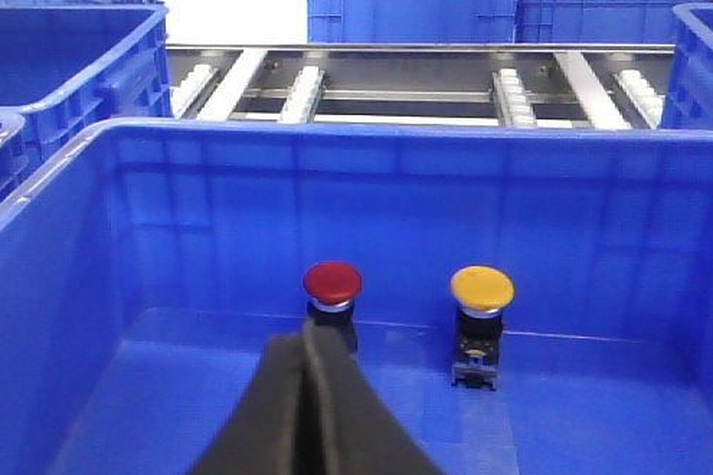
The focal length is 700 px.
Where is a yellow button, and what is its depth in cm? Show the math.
Location: (481, 290)
Endpoints: (451, 288), (514, 288)
Span in the image = 514 - 451 = 63 px
Actual span ≈ 3.6 cm
Depth = focal length × actual span / span in the image = 700 × 3.6 / 63 = 40.0 cm
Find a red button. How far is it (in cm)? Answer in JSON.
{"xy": [333, 282], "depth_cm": 41.9}
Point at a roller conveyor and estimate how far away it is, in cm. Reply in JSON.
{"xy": [411, 85], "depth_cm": 91.3}
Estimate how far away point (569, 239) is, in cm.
43.2
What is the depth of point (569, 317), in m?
0.457
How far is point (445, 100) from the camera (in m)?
0.905
